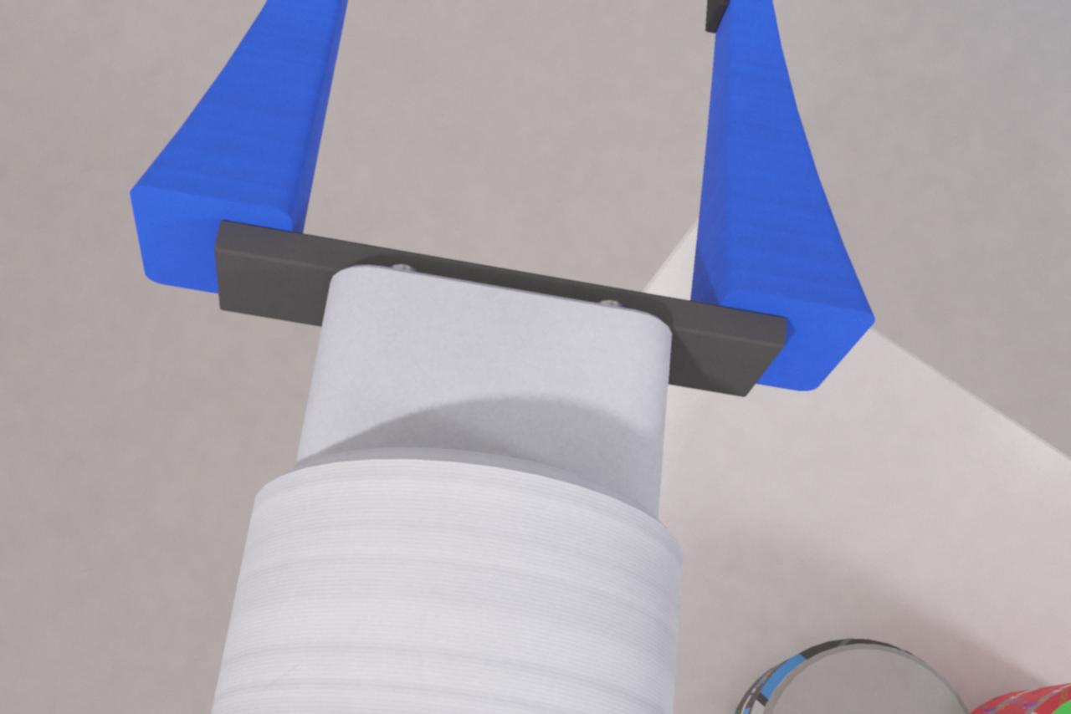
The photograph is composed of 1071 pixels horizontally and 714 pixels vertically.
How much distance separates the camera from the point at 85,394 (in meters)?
1.545

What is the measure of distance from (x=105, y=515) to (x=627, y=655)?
1402 mm

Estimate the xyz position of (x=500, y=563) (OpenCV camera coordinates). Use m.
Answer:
(-0.005, 0.027, 0.188)

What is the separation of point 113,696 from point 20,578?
164 millimetres

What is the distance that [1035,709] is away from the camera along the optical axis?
1.601 feet

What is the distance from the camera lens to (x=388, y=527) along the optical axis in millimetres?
190

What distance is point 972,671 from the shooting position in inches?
23.31

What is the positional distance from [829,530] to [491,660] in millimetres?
450

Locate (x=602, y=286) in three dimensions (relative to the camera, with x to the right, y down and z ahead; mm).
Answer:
(11, -12, 234)

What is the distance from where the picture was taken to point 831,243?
24.1 centimetres

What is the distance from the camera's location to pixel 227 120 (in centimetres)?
23.3

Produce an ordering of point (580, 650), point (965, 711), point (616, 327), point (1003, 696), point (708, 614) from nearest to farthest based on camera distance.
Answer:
1. point (580, 650)
2. point (616, 327)
3. point (965, 711)
4. point (1003, 696)
5. point (708, 614)

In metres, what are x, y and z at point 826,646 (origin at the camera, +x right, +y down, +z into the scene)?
(0.106, 0.106, 0.518)

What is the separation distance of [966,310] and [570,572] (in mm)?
1415

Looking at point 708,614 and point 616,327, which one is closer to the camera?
point 616,327

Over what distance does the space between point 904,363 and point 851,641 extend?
15.8 centimetres

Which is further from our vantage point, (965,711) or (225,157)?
(965,711)

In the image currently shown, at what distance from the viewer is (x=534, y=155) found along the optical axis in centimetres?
159.9

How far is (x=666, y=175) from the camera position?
1585mm

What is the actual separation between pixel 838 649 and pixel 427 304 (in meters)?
0.325

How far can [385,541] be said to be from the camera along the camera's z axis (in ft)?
0.622

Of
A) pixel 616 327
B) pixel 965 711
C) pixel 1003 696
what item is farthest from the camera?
pixel 1003 696
